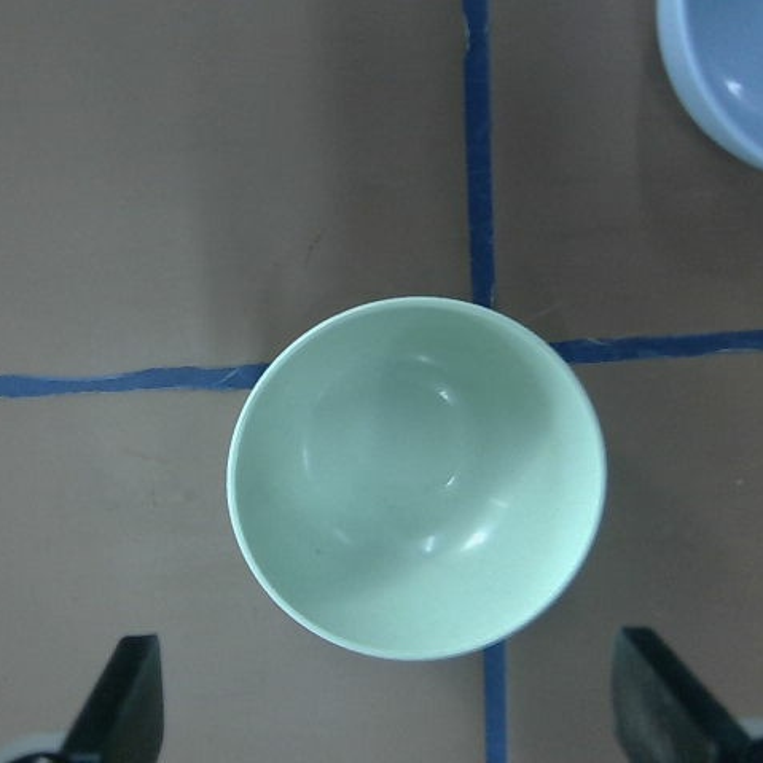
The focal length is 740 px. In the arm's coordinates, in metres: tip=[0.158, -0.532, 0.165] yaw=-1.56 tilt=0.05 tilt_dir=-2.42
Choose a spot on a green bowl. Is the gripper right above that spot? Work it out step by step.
Green bowl: at (418, 461)
Where the gripper would land: (345, 471)
Offset right in the picture ≈ 0.031 m
Offset up in the picture ≈ 0.003 m
Picture right, in the arm's axes = (cos(yaw), sin(yaw)) = (cos(-1.56), sin(-1.56)) = (0.011, -1.000)
Picture up, in the arm's axes = (-sin(yaw), cos(yaw)) = (1.000, 0.011)
Move = offset right × picture right + offset up × picture up = 0.031 × (0.011, -1.000) + 0.003 × (1.000, 0.011) = (0.003, -0.031) m
New position = tip + move = (0.158, -0.532) + (0.003, -0.031) = (0.161, -0.563) m
Length of the move = √(0.003² + (-0.031)²) = 0.031 m
Lined up (within 0.02 m)? 0.031 ≥ 0.02, so no
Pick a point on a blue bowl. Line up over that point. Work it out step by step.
Blue bowl: at (746, 61)
Where the gripper would land: (345, 471)
Offset right in the picture ≈ 0.155 m
Offset up in the picture ≈ 0.157 m
Picture right, in the arm's axes = (cos(yaw), sin(yaw)) = (cos(-1.56), sin(-1.56)) = (0.011, -1.000)
Picture up, in the arm's axes = (-sin(yaw), cos(yaw)) = (1.000, 0.011)
Move = offset right × picture right + offset up × picture up = 0.155 × (0.011, -1.000) + 0.157 × (1.000, 0.011) = (0.159, -0.153) m
New position = tip + move = (0.158, -0.532) + (0.159, -0.153) = (0.317, -0.685) m
Length of the move = √(0.159² + (-0.153)²) = 0.221 m
Lined up before moving (within 0.02 m)? 0.221 ≥ 0.02, so no
